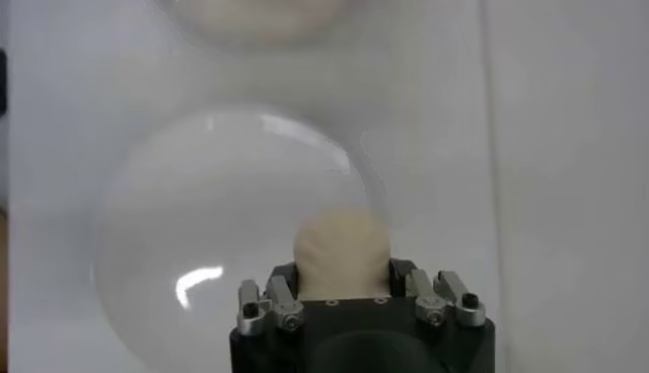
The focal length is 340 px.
Q1. Estimate the camera's range to the spot at pixel [326, 126]. Report lengths in centimeters. Reply in plain English.
A1. I'd estimate 42.8 cm.

Q2. Depth of the spot at pixel [163, 95] from the viewer in centimeters? Reply in plain English.
A2. I'd say 37.9 cm.

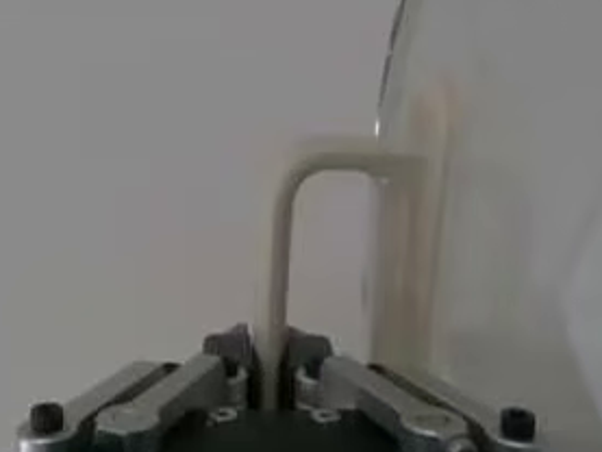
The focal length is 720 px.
Q3. Estimate the camera's range to the spot at pixel [16, 231]. Report lengths in centimeters. Reply in plain English.
A3. I'd estimate 54.9 cm.

Q4. Depth of the spot at pixel [98, 20] from the viewer in centimeters? Reply in plain English.
A4. I'd say 51.4 cm.

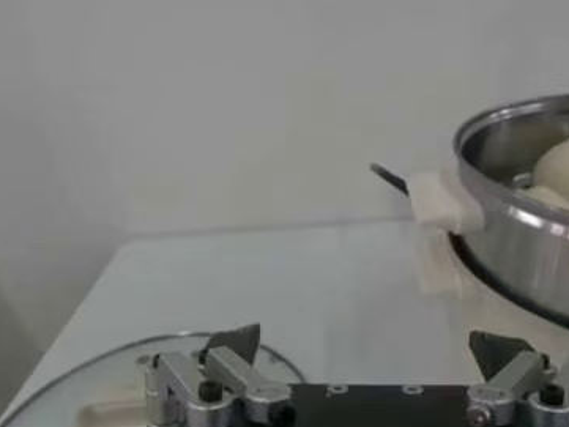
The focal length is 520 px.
Q5. Estimate the camera's range to the spot at pixel [161, 122]. Report lengths in centimeters. Reply in plain English.
A5. I'd estimate 70.1 cm.

Q6. Depth of the spot at pixel [65, 287] from the viewer in centimeters? Reply in plain English.
A6. I'd say 82.3 cm.

